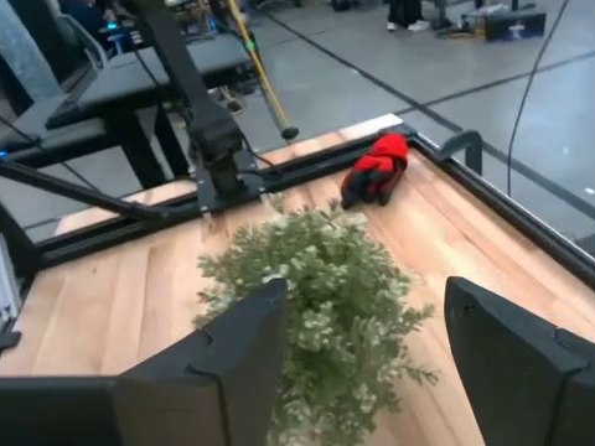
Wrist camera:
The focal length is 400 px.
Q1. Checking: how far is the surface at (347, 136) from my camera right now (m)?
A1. approx. 0.876 m

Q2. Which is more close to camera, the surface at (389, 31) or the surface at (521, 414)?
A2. the surface at (521, 414)

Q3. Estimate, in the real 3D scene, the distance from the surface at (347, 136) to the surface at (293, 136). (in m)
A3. approx. 0.516 m

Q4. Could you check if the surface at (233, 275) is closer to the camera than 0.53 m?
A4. yes

